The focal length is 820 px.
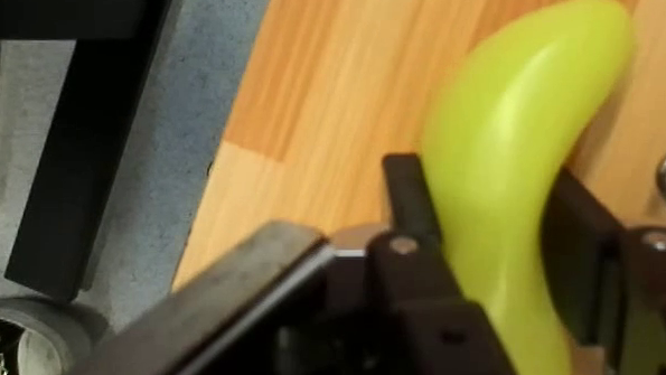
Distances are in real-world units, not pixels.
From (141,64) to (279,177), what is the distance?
1.826ft

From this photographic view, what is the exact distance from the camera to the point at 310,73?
7.33 inches

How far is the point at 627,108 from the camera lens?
0.177 m

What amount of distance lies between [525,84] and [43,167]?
0.659 m

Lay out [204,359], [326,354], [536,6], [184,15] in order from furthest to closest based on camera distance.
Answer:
[184,15]
[536,6]
[326,354]
[204,359]

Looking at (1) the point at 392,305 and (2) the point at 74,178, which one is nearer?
(1) the point at 392,305

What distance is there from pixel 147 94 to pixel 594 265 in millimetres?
665

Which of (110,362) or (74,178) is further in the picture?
(74,178)

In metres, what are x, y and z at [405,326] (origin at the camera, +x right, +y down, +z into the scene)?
(0.009, 0.016, 0.100)

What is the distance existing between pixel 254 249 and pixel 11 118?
2.308ft

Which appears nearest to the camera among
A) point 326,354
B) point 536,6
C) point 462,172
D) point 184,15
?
point 326,354

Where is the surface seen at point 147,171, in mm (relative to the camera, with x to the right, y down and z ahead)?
(-173, -15, 769)

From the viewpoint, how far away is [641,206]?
0.180m

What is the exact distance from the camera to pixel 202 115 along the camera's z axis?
75.2 cm

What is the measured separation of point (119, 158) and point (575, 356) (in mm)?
624

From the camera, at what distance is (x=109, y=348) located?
10.3 centimetres

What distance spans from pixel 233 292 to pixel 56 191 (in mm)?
674

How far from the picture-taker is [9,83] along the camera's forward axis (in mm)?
757

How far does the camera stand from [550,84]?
0.156 m

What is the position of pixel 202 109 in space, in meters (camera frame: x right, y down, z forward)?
(-0.120, -0.072, 0.751)

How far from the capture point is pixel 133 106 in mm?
730

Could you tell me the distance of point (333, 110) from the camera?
0.613 feet

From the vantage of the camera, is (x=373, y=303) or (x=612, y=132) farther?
(x=612, y=132)
